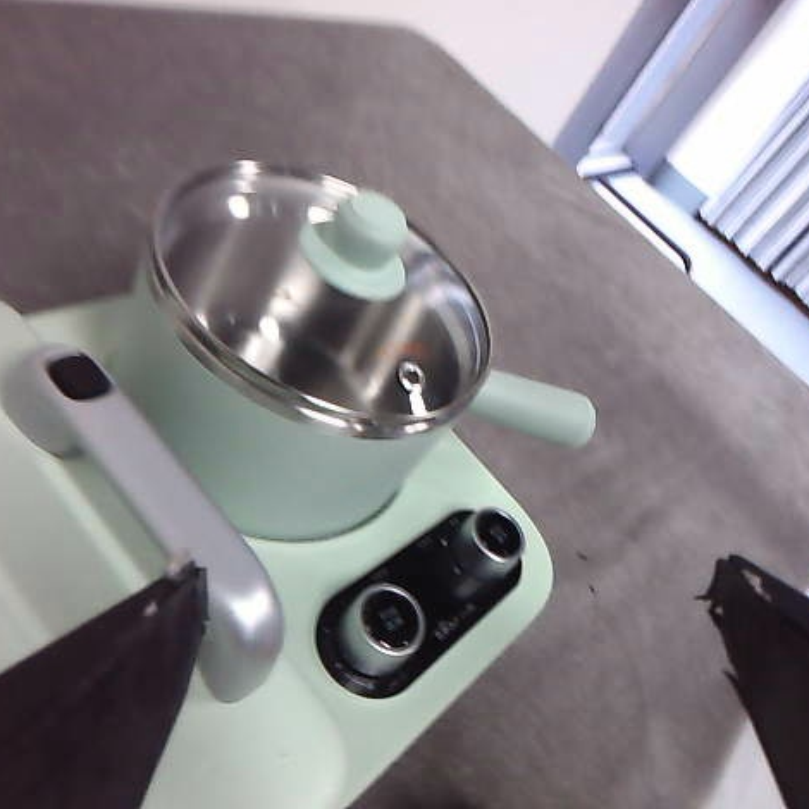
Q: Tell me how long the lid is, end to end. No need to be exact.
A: 155mm
